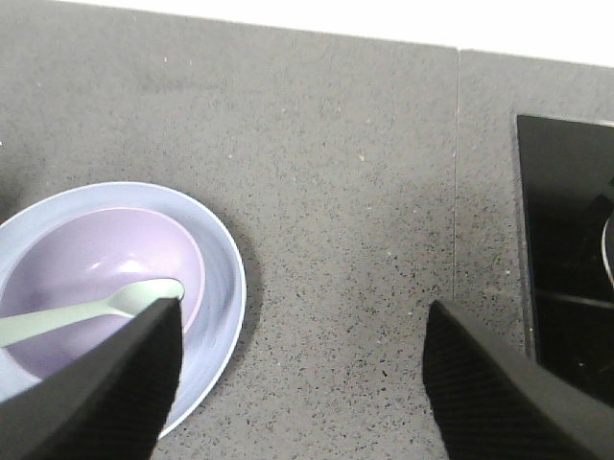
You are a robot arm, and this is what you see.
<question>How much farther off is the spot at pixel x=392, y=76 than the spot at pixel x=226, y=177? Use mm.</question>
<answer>87 millimetres</answer>
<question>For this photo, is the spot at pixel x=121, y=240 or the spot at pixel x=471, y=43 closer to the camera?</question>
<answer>The spot at pixel x=121, y=240</answer>
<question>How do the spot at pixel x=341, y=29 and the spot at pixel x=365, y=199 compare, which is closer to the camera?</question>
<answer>The spot at pixel x=365, y=199</answer>
